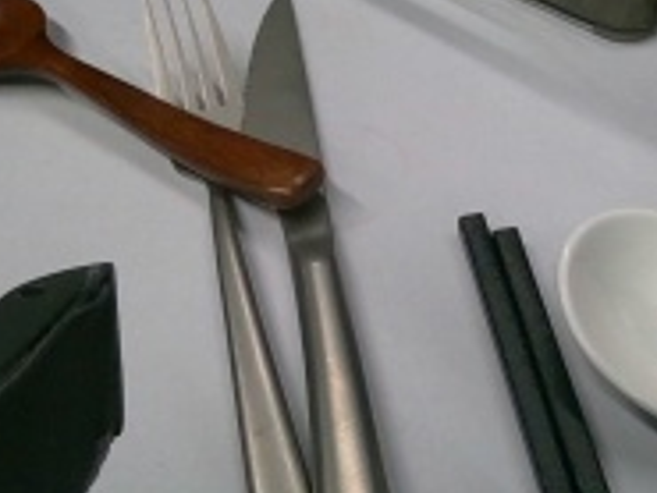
point-to-point distance the wooden spoon located at (x=83, y=86)–the spot at (x=509, y=253) ... 129 mm
the wooden spoon located at (x=83, y=86) camera range ... 220 mm
camera depth of the spot at (x=509, y=253) ... 167 mm
distance from camera to the spot at (x=158, y=384) ... 163 mm
the spot at (x=633, y=423) depth estimate ... 141 mm
the spot at (x=58, y=438) depth from viewpoint ... 75 mm
